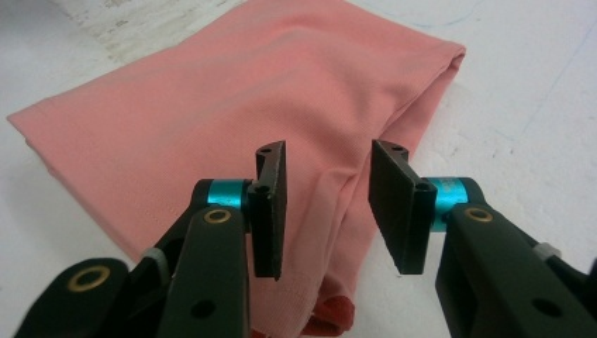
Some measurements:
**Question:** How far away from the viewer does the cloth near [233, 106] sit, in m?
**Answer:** 0.155 m

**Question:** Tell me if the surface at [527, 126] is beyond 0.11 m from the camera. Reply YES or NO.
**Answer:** YES

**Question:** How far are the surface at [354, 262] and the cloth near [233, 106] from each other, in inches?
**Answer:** 3.7 in

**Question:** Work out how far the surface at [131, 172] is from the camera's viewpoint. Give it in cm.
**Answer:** 13.1 cm

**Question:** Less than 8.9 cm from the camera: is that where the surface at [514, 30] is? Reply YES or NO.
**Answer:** NO

